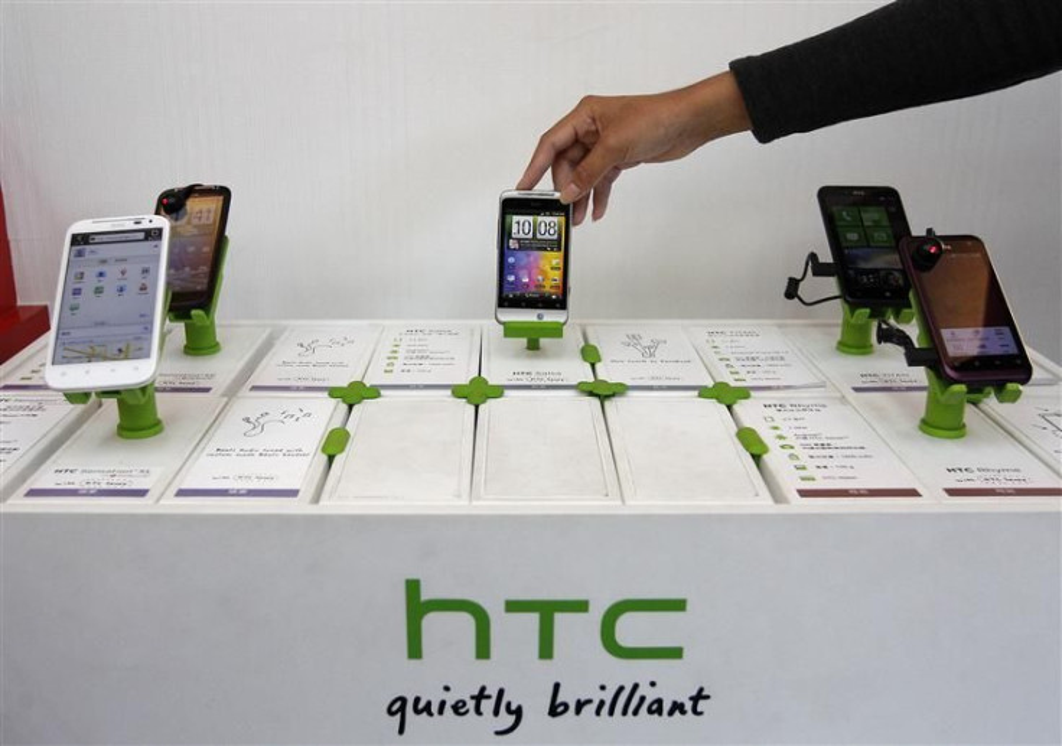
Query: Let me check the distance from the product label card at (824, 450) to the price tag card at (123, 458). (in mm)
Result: 502 millimetres.
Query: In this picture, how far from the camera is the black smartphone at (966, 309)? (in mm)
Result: 1107 millimetres.
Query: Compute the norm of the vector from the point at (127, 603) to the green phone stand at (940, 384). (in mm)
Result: 590 millimetres.
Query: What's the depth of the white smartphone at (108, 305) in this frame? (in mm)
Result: 1082 millimetres.
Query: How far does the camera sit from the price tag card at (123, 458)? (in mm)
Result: 1076 millimetres.
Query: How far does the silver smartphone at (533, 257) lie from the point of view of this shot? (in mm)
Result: 1240 millimetres.
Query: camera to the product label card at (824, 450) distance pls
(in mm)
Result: 1095 millimetres.
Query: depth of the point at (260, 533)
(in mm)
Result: 1008 millimetres.
